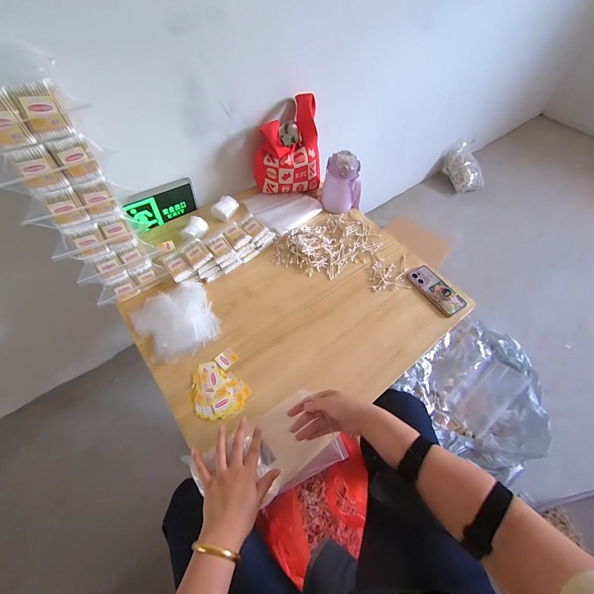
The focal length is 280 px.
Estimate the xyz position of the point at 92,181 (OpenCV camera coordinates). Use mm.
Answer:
(-374, -211, 521)

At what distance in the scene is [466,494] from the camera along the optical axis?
353mm

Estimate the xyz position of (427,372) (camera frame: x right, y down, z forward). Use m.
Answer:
(0.485, 0.283, 1.059)

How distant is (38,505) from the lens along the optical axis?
86.4cm

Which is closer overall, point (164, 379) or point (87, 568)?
point (164, 379)

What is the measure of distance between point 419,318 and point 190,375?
579mm

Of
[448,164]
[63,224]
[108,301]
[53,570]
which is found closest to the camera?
[63,224]

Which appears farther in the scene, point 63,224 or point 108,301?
point 108,301

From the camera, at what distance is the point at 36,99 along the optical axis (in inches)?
16.12

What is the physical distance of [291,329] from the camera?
710 millimetres

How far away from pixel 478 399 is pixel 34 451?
153.0 cm

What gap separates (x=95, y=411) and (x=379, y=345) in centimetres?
109.3

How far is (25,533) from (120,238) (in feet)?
3.021

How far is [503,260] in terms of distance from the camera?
5.743ft

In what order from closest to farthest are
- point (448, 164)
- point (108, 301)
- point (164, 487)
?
point (108, 301), point (164, 487), point (448, 164)

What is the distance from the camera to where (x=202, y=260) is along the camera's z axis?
72.9cm

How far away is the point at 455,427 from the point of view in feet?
3.294

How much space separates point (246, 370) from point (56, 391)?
0.840 metres

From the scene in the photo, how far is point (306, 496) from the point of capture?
0.809 metres

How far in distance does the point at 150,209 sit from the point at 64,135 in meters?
0.371

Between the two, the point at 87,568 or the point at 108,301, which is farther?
the point at 87,568

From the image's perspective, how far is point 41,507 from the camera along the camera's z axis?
86.8 cm

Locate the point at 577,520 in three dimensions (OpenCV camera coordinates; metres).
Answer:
(0.885, 0.706, 0.898)
